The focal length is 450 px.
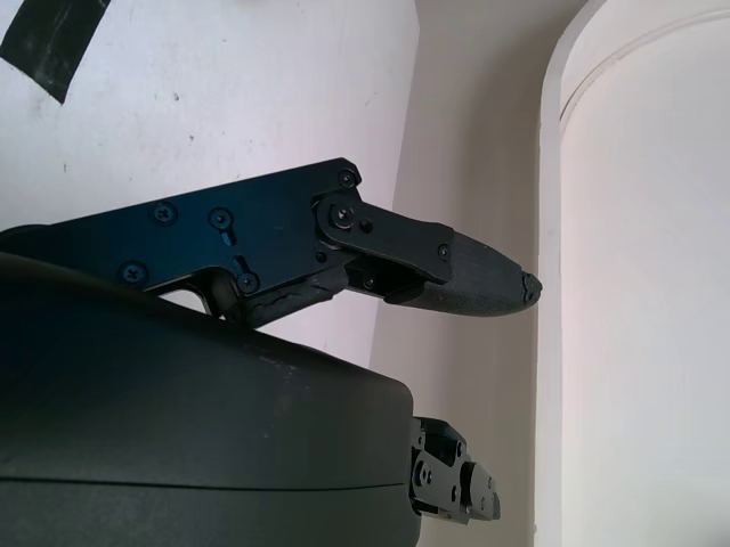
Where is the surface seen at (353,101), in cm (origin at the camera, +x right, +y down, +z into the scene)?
(-2.9, -23.2, 60.3)

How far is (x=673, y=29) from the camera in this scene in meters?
0.902

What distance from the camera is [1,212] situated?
18.3 cm

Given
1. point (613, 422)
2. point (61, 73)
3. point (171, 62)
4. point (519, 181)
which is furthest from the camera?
point (519, 181)

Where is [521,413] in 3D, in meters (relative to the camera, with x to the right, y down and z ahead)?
(0.258, 0.244, 0.783)

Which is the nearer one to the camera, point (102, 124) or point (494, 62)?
point (102, 124)

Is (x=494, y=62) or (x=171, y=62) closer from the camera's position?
(x=171, y=62)

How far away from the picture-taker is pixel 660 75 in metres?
0.900

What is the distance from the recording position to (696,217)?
31.66 inches

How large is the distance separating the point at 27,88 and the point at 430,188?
0.818m

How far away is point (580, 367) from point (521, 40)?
2.346 ft

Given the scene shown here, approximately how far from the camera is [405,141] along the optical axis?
0.968 m

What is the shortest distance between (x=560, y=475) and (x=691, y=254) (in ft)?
1.539

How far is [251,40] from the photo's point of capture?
0.352m

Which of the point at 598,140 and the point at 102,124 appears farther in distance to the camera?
the point at 598,140

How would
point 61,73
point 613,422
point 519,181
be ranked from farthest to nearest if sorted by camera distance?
point 519,181, point 613,422, point 61,73

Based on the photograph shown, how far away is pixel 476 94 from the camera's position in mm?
998

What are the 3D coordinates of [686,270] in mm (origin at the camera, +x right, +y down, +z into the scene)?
(553, -6, 788)

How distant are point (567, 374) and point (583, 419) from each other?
0.081 m

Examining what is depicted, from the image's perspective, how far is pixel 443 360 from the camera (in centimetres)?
84.1

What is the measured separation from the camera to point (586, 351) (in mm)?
813

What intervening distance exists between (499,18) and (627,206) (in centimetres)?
51.4

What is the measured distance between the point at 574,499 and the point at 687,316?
1.214 ft
